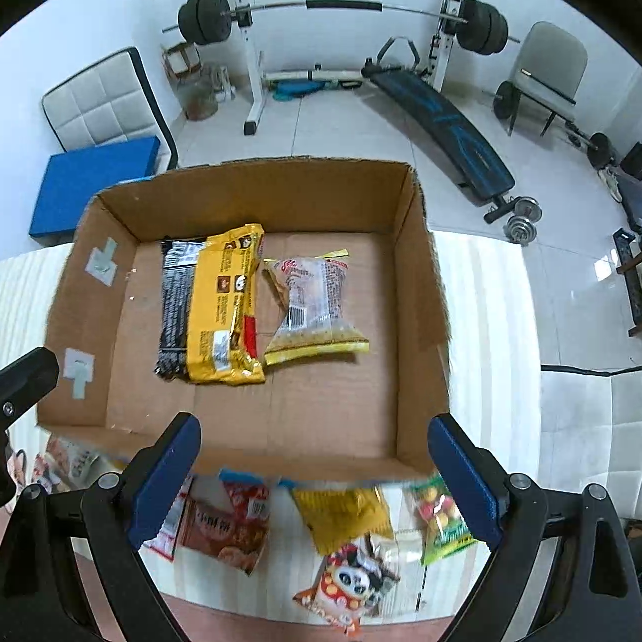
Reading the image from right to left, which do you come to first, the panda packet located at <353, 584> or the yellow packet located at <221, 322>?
the panda packet
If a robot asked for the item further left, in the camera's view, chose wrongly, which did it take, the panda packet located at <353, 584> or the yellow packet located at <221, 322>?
the panda packet
